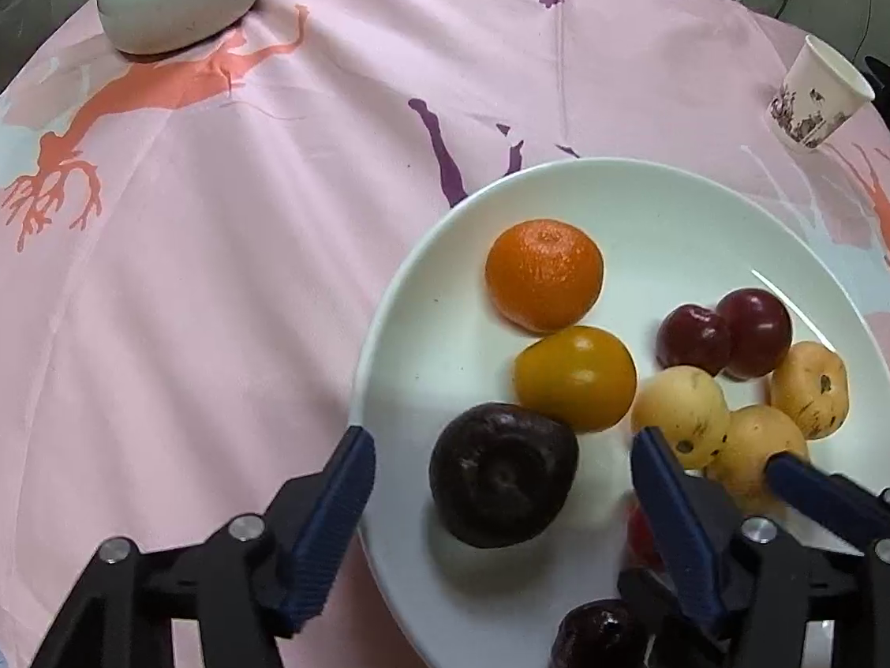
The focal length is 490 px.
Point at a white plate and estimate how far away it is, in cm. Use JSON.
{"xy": [674, 235], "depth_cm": 22.9}
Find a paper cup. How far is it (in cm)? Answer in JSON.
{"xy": [823, 89], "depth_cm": 27.8}
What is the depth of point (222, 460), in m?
0.152
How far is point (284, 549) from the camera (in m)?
0.070
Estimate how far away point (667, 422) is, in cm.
15.6
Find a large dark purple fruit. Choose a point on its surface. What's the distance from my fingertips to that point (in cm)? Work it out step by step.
Where the fingertips would meet: pixel (500, 434), depth ≈ 13.1 cm
Large dark purple fruit: pixel (502, 463), depth ≈ 14.4 cm
Forward = object depth - fingertip depth = 14.4 - 13.1 = 1.3 cm
Right of the fingertips ≈ 0.1 cm
Down from the fingertips ≈ 1.3 cm
Distance = √(forward² + right² + down²) = √(1.3² + 0.1² + 1.3²) = 1.8 cm
